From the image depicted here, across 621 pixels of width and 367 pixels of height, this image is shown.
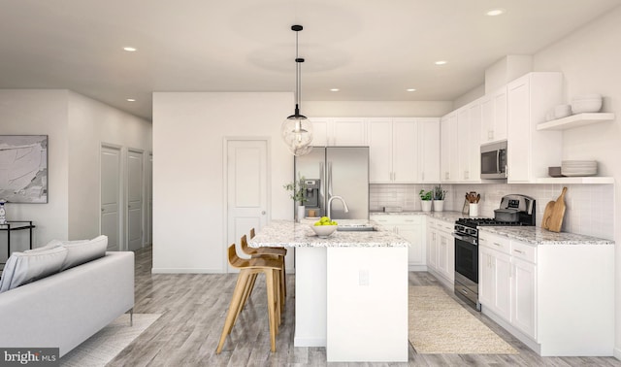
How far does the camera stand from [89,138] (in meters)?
6.49

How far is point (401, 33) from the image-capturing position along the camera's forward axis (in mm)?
3762

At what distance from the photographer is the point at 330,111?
6840mm

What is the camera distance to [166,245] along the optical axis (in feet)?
20.0

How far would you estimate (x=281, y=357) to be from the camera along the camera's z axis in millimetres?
3107

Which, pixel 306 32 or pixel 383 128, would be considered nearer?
pixel 306 32

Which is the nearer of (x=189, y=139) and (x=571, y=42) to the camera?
(x=571, y=42)

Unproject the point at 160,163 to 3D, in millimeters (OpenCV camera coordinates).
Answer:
(-2261, -300, 6102)

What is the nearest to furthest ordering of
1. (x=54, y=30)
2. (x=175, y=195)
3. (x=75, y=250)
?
(x=75, y=250) < (x=54, y=30) < (x=175, y=195)

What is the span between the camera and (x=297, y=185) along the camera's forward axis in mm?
5953

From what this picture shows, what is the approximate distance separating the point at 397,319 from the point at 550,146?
7.47 ft

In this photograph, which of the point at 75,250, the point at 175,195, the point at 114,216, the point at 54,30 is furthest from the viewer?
the point at 114,216

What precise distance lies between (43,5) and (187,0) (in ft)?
3.83

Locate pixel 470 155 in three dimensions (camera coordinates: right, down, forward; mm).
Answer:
(2062, -357, 5227)

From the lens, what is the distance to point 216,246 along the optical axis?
6113mm

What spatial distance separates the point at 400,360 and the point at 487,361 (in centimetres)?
66

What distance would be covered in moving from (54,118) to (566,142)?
6476 millimetres

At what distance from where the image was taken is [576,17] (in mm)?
3355

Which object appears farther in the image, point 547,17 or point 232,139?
point 232,139

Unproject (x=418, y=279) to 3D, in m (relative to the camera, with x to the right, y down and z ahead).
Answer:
(1.52, 1.34, 5.68)

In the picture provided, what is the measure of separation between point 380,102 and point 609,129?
12.9ft

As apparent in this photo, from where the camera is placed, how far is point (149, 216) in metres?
8.92

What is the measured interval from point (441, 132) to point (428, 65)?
1788mm
